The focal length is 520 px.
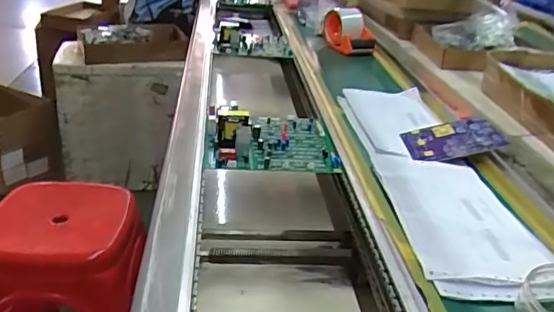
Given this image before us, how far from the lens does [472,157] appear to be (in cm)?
69.7

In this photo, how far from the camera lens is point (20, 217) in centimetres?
108.5

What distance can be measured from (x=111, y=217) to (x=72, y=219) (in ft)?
0.27

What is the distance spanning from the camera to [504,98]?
0.83 metres

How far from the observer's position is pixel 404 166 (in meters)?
0.69

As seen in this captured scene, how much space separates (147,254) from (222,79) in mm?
1116

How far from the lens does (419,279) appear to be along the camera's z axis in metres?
0.48

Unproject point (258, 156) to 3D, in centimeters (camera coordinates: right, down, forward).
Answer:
(-2.5, 0.0, 70.3)

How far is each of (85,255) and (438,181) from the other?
661 mm

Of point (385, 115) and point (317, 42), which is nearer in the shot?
point (385, 115)

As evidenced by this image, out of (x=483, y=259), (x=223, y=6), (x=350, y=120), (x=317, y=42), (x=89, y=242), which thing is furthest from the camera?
(x=223, y=6)

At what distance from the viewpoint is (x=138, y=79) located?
1.84 meters

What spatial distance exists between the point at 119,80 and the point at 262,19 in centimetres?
55.8

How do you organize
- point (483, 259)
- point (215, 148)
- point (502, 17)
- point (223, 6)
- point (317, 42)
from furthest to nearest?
point (223, 6)
point (317, 42)
point (502, 17)
point (215, 148)
point (483, 259)

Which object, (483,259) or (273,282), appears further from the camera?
(273,282)

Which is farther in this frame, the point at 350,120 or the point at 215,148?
the point at 350,120

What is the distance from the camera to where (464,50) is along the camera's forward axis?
1033 mm

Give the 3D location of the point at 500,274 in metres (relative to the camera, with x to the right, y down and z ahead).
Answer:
(0.213, 0.112, 0.491)

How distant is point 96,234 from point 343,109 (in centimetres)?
53.5

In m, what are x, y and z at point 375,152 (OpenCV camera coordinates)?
(0.139, -0.004, 0.724)

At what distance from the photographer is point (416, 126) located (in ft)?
2.61

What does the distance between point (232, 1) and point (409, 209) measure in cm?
171.4

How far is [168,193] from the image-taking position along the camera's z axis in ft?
1.91
